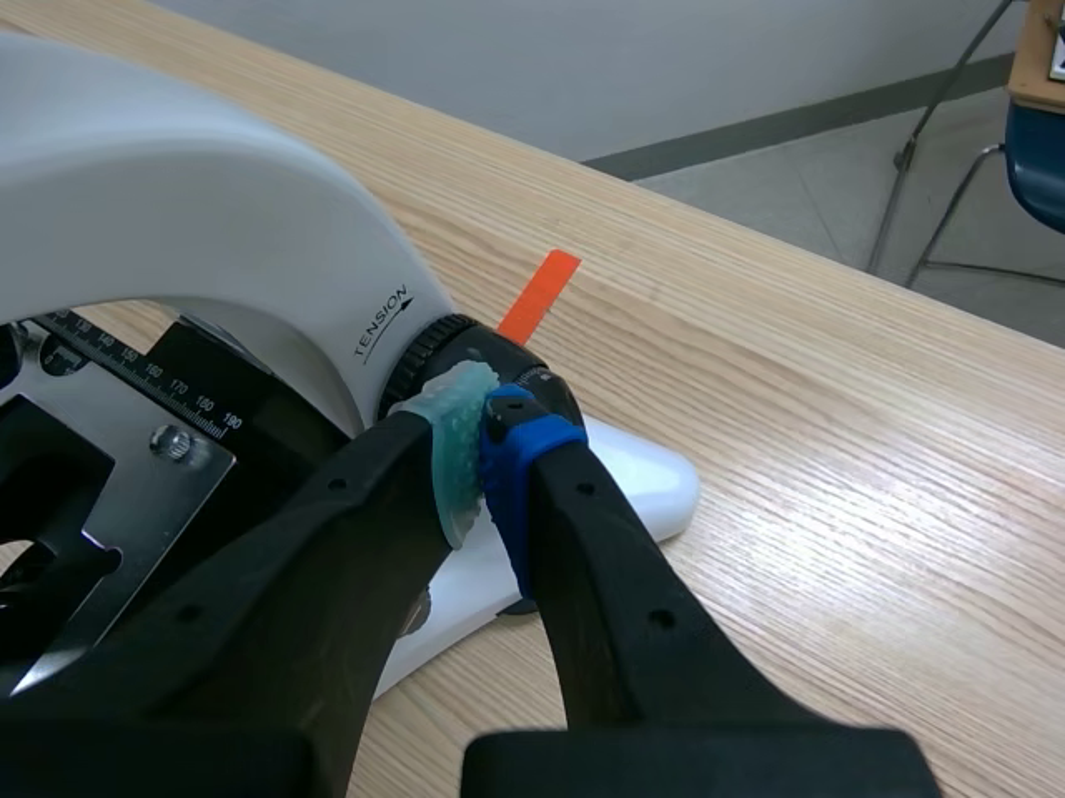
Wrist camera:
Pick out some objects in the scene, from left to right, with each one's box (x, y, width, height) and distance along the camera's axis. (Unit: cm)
wooden desk: [0, 0, 1065, 798], 31.7 cm
orange strip: [498, 249, 83, 97], 39.0 cm

